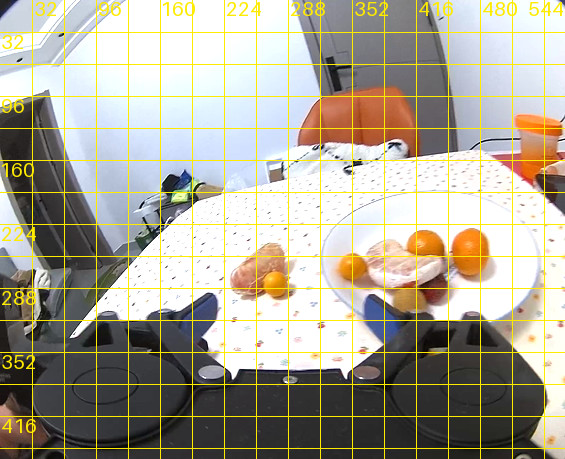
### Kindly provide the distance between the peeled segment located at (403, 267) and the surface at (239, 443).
Roughly 185 mm.

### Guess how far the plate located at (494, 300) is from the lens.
Estimated at 156 mm.

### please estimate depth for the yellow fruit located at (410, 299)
About 173 mm from the camera.

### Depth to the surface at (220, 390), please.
Depth: 50 mm.

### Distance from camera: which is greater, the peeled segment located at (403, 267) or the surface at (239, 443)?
It's the peeled segment located at (403, 267).

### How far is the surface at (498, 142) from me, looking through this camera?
About 935 mm.

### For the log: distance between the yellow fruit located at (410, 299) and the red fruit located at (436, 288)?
Straight line: 26 mm.

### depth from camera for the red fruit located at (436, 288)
Close to 177 mm.

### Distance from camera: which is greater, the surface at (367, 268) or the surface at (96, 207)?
That's the surface at (96, 207).

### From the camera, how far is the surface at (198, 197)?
Maybe 1775 mm.

